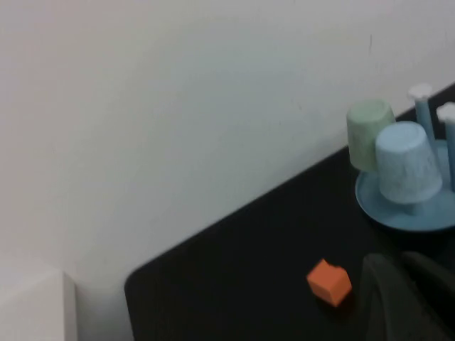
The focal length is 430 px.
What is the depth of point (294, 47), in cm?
67.7
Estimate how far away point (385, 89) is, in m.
0.769
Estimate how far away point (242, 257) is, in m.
0.709
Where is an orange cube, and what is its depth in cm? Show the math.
Pixel: (329, 282)
Opposite edges: (317, 296), (341, 268)
Apparent size = √((341 − 317)² + (296 − 268)²) = 37 px
Physical size ≈ 5.1 cm
Distance from the camera = focal length × physical size / apparent size = 430 × 5.1 / 37 = 59.3 cm
